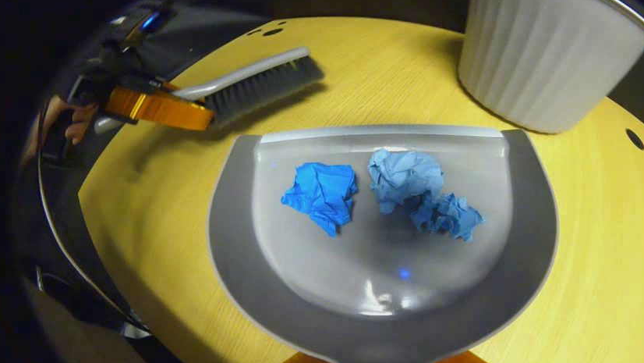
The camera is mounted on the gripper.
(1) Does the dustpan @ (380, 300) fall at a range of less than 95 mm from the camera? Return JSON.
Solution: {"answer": false}
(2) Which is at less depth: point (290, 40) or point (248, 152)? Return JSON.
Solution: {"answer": "point (248, 152)"}
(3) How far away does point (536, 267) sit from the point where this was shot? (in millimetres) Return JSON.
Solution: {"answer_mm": 89}
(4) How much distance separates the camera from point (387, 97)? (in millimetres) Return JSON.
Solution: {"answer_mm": 256}
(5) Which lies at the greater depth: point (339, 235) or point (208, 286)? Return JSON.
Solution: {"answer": "point (208, 286)"}
